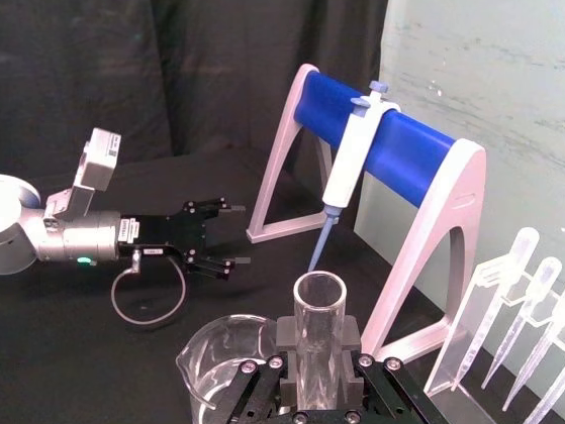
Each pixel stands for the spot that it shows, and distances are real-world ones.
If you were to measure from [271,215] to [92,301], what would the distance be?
0.317m

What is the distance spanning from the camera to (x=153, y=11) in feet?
2.335

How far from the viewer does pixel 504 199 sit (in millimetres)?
719

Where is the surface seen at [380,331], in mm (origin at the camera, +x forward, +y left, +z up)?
(411, -101, -123)

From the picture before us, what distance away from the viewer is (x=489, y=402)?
0.430 metres

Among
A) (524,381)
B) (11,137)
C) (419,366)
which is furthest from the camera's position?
(11,137)

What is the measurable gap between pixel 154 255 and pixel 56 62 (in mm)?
458

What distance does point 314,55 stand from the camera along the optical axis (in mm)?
868

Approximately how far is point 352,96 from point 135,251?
302mm

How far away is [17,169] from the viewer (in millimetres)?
764

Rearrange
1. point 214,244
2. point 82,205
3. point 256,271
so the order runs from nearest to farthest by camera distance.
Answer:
1. point 82,205
2. point 256,271
3. point 214,244

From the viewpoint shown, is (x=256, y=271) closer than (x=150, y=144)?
Yes

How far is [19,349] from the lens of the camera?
0.451 m

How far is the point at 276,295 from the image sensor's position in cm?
55.1

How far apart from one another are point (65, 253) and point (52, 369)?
0.419ft

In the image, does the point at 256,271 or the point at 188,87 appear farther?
the point at 188,87

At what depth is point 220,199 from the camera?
0.512m

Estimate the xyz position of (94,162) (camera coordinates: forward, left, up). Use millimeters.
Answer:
(336, 159, 42)

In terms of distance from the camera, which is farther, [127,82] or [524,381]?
[127,82]

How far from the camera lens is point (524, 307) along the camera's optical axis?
1.012 feet

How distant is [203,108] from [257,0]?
24.5 centimetres

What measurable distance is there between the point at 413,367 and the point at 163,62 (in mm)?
685

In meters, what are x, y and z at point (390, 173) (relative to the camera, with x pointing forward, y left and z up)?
(0.399, -0.109, 0.039)
